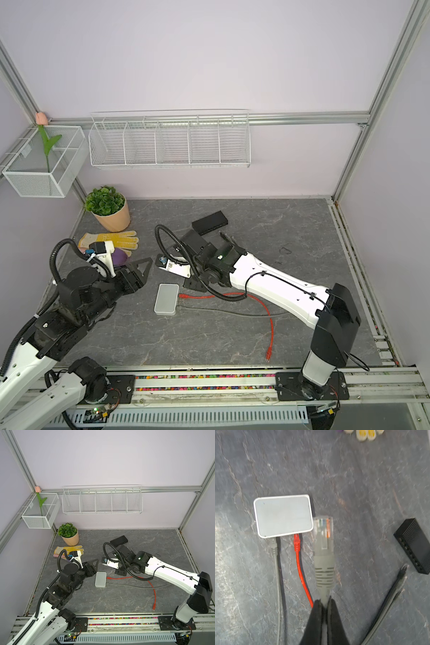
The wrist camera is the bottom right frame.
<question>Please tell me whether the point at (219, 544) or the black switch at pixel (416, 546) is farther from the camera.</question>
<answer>The black switch at pixel (416, 546)</answer>
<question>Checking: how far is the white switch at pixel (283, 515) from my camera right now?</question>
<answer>24.2 cm</answer>
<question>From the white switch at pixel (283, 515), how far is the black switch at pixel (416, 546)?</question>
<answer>34.5 cm</answer>
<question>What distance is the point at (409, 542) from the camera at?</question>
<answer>33.1 cm</answer>
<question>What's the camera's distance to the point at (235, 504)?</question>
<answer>23.7 cm</answer>
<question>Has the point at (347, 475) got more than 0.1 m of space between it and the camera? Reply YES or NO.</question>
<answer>YES</answer>
